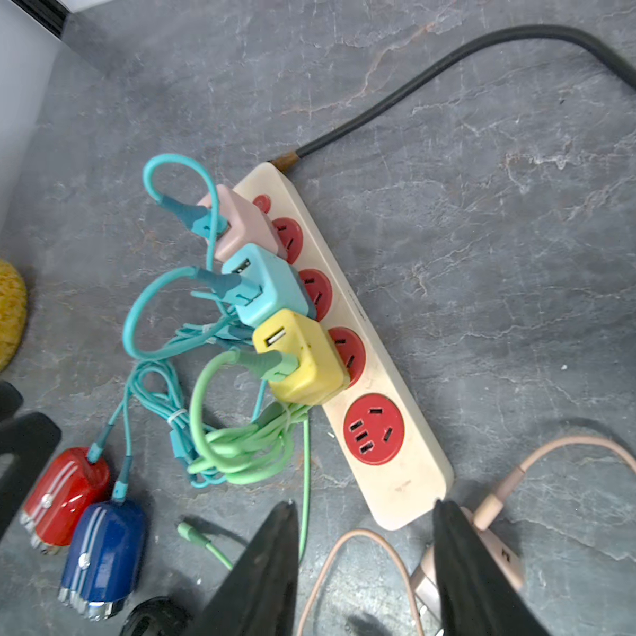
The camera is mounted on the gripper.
Operator: Is pulling the cream power strip to the right in the photo a way to move it away from the red shaver?
Robot: yes
Operator: If the arm swaps the places of the red shaver and the yellow charger, which way does the yellow charger travel in the image, right or left?
Robot: left
Operator: If I tell someone to run a cable straight from the camera to one object, which needs less cable, the yellow charger or the red shaver?
Robot: the yellow charger
Operator: Assuming they are the same real size, which would fill more of this camera's frame, the yellow charger or the red shaver?
Robot: the yellow charger
Operator: If a sideways scanning beam hits the yellow charger after the cream power strip, is it travelling toward the right or left?
Robot: left
